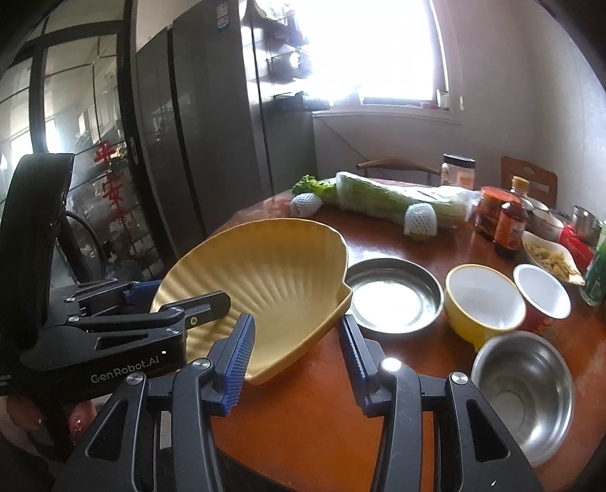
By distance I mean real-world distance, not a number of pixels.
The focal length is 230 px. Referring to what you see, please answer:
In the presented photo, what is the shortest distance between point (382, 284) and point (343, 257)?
0.172 meters

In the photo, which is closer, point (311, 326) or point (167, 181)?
point (311, 326)

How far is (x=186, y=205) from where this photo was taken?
1.257 meters

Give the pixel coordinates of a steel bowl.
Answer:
(522, 390)

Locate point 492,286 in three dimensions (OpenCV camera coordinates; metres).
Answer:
(0.251, 0.036, 0.226)

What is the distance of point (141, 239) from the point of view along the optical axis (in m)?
1.453

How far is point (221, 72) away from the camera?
0.721 meters

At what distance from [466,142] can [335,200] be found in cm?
115.3

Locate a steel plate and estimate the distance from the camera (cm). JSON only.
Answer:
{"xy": [394, 295], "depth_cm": 28.3}

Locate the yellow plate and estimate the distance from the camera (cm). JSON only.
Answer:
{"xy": [264, 265], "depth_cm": 19.5}

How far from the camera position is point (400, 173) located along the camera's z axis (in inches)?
48.39

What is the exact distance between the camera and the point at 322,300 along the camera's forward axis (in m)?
0.152

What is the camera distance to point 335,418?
6.55 inches

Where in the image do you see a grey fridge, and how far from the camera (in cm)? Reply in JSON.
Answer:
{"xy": [197, 132], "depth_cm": 94.2}

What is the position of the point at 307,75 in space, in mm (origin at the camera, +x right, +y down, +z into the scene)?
(44, -995, 977)

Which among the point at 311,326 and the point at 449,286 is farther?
the point at 449,286

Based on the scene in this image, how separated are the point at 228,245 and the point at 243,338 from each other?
119 mm

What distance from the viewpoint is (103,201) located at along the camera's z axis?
3.517ft

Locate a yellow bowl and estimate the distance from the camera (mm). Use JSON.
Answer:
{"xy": [484, 302], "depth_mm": 231}

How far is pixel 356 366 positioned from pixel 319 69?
1.667 metres

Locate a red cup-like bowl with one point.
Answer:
(541,291)

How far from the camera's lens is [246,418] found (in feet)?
0.559

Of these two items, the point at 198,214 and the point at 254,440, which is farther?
the point at 198,214
